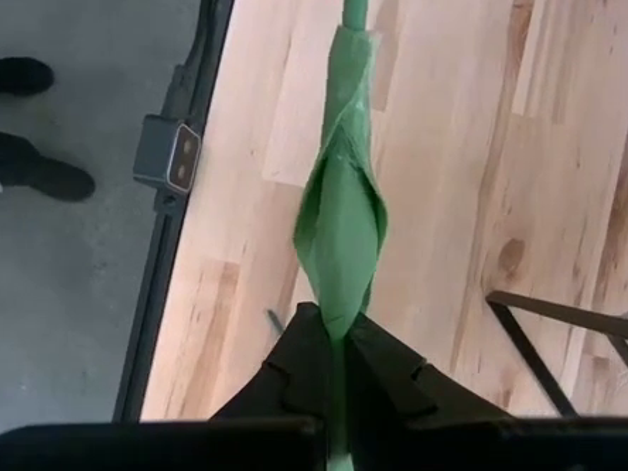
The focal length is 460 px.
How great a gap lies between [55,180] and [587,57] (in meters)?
1.151

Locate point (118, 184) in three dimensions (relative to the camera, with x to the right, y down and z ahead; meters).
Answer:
(-0.516, -0.134, 1.184)

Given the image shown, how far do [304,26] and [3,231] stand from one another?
116.9 cm

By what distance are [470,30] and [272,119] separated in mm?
166

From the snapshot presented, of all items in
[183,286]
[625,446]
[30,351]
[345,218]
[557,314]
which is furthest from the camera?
[30,351]

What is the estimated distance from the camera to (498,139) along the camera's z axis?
0.353 metres

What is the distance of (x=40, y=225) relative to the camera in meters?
1.179

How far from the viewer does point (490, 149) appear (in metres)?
0.353

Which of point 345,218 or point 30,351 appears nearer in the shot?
point 345,218

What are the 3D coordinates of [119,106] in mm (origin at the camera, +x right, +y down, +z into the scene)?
(-515, -340, 1190)

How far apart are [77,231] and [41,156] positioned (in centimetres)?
20.6

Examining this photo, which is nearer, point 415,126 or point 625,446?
point 625,446

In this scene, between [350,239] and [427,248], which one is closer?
[350,239]

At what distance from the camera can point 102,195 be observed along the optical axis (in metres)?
1.183

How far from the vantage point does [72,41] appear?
119.4 centimetres

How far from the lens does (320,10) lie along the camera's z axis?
35.8 centimetres

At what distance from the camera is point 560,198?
35.1cm

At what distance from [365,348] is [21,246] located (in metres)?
1.349

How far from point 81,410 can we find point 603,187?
1.254m

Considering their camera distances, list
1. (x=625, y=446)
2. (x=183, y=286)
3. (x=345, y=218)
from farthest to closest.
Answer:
(x=183, y=286)
(x=345, y=218)
(x=625, y=446)

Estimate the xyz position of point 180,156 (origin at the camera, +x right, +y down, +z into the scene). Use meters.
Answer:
(-0.092, -0.054, 0.311)

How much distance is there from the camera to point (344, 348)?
8.6 cm

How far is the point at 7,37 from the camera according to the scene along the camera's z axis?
1191 mm
